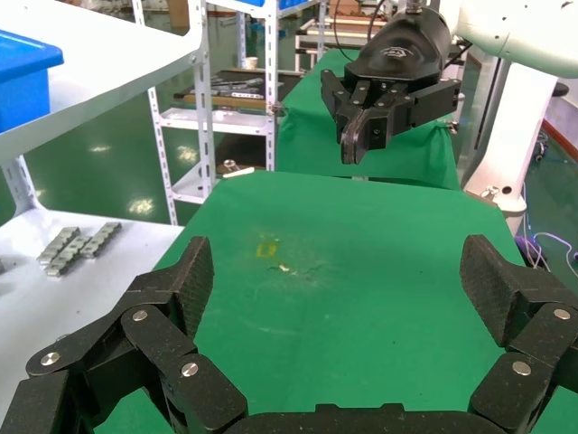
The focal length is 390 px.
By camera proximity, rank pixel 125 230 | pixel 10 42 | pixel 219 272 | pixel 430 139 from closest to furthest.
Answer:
pixel 10 42, pixel 219 272, pixel 125 230, pixel 430 139

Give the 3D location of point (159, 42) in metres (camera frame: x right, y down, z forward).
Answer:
(-0.218, -0.295, 0.674)

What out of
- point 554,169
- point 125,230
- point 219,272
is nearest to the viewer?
point 219,272

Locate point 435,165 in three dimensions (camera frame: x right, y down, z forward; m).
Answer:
(0.520, -0.184, 1.368)

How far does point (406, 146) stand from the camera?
1.407 meters

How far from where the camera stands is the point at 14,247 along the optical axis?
2.864ft

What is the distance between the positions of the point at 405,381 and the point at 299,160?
1091 millimetres

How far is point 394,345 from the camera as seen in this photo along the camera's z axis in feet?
1.663

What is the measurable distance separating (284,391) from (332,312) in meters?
0.140

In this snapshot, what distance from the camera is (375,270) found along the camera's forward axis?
632mm

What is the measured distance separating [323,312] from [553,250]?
218.5cm

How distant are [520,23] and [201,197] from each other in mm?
1472

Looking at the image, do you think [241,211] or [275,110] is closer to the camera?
[241,211]

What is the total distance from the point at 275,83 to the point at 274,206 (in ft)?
2.322

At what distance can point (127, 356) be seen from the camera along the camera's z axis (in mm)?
102

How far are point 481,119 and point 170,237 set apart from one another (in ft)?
5.524

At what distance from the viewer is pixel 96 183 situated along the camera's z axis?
2683 mm

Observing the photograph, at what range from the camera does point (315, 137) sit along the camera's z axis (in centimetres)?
142.6

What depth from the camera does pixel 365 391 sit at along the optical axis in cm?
45.0

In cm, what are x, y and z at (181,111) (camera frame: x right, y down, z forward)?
(-45.8, -44.9, 170.3)

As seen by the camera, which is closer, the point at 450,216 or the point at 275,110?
the point at 450,216

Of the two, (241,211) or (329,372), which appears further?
(241,211)

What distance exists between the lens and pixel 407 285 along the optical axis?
1.988 feet
